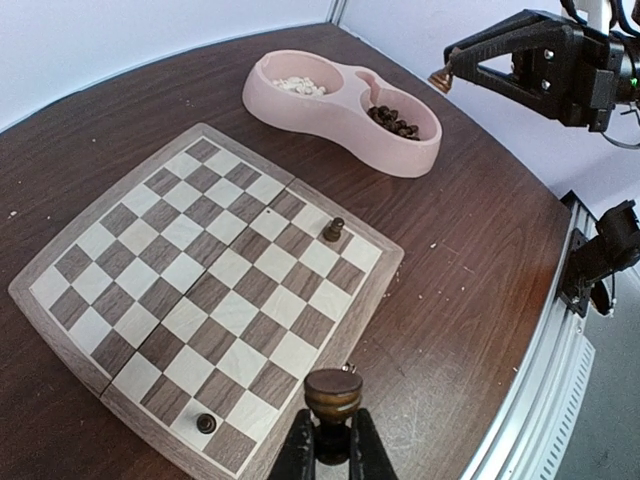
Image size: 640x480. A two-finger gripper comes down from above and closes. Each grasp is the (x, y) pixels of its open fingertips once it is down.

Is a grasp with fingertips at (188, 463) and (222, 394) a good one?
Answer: No

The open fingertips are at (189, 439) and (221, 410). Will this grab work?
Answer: No

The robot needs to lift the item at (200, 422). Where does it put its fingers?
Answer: [[183, 418], [229, 430]]

